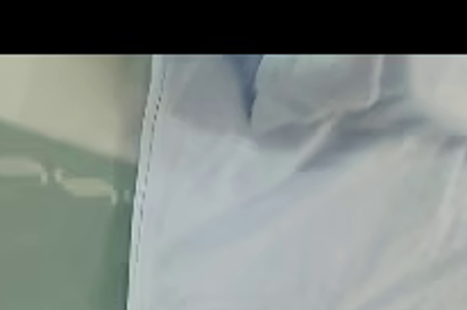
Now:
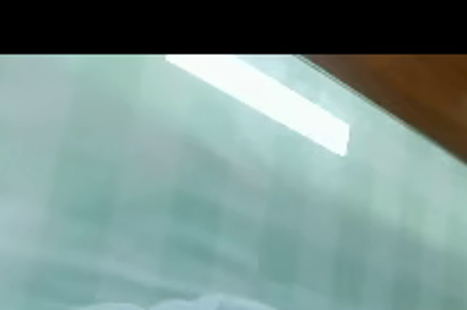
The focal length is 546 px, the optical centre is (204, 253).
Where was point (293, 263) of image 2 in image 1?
out of view
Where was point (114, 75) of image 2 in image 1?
out of view
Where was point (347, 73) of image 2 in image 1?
out of view
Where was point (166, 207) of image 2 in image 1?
out of view
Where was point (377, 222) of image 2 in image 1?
out of view
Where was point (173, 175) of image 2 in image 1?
out of view
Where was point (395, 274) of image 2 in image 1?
out of view
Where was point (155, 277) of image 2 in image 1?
out of view
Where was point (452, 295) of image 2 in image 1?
out of view
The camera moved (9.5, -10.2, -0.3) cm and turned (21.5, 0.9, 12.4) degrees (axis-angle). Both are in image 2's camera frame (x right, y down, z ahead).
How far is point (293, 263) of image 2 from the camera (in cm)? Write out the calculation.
In image 1: out of view, so can't triangulate
Depth by eye ~ 40.9 cm
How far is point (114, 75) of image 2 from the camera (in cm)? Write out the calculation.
In image 1: out of view, so can't triangulate
Depth by eye ~ 33.7 cm
